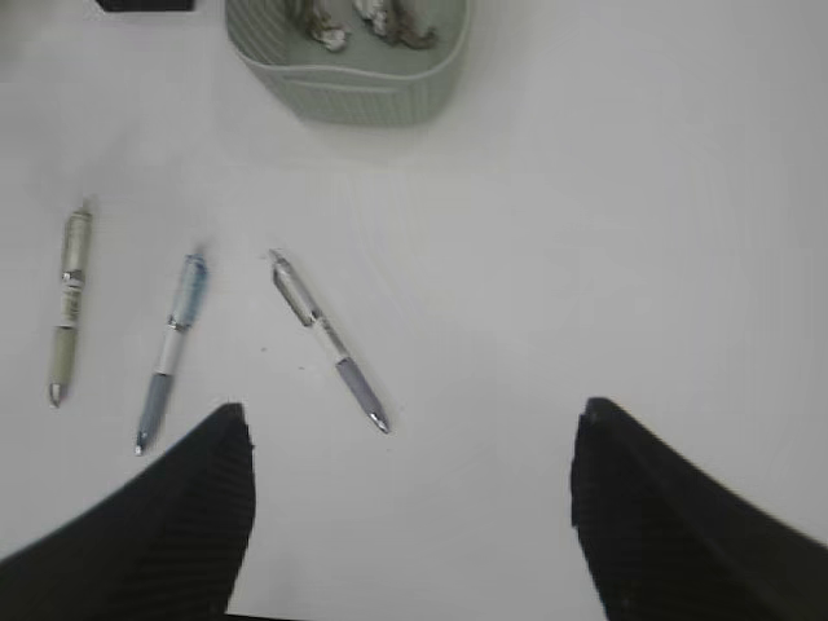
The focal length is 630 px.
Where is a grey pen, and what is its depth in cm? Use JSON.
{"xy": [326, 339], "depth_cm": 43.2}
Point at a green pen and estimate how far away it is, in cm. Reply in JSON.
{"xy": [69, 304], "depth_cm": 44.7}
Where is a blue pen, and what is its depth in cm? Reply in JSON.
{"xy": [170, 349], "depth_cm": 43.7}
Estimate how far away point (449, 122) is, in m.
0.463
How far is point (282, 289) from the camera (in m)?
0.441
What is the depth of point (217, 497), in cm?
9.9
